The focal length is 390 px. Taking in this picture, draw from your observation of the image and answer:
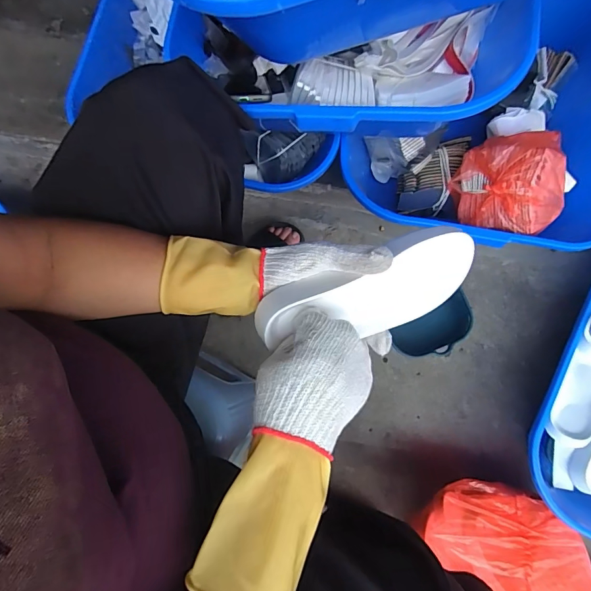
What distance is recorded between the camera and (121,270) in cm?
35.8

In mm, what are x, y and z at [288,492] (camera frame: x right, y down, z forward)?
(-5, 150, 295)

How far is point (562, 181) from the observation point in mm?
690

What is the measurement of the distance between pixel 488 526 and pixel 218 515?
0.58 meters

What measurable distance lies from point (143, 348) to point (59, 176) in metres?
0.20

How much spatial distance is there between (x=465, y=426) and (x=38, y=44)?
4.402ft

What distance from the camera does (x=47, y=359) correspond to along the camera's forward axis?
0.679 ft

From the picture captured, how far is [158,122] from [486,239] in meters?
0.55

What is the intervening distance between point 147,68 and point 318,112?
21.3 centimetres

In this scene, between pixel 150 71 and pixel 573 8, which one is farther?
pixel 573 8

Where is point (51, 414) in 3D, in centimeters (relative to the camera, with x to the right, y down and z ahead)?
(-12.4, 6.0, 19.7)

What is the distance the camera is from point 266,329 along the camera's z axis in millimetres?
382

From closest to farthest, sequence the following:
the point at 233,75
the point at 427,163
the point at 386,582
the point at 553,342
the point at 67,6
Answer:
the point at 386,582 < the point at 233,75 < the point at 427,163 < the point at 553,342 < the point at 67,6

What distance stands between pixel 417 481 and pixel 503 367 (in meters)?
0.31

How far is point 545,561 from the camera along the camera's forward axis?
653 mm

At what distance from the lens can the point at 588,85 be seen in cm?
79.0

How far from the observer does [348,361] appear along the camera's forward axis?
34.5 centimetres

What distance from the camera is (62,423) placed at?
202 millimetres

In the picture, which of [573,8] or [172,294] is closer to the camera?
[172,294]

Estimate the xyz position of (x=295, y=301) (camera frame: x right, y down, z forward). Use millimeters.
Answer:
(0, 6, 377)

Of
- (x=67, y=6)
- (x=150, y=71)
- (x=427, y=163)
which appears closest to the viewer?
(x=150, y=71)

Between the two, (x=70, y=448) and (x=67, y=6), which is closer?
(x=70, y=448)

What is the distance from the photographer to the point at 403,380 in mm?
859
